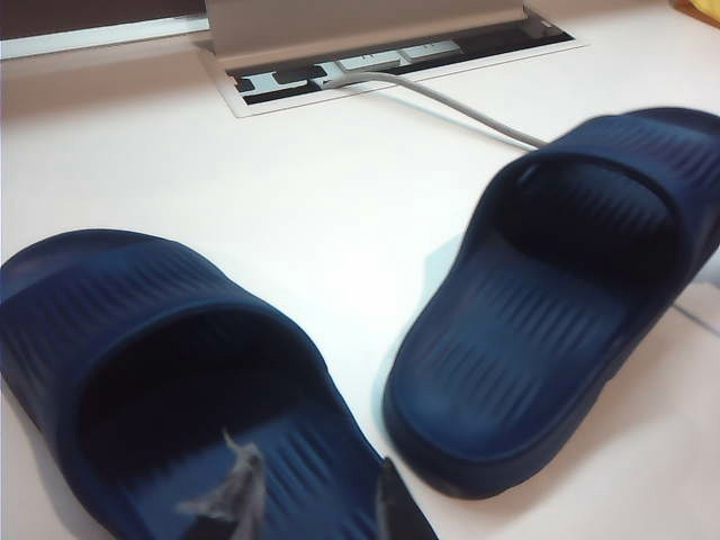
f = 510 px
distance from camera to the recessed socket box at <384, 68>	49 cm
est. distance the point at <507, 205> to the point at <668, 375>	13 cm
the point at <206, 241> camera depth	33 cm
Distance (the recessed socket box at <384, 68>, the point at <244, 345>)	34 cm
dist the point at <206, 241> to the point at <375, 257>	11 cm
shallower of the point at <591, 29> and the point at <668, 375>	the point at <668, 375>
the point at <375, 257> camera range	33 cm
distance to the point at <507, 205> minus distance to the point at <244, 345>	5 cm
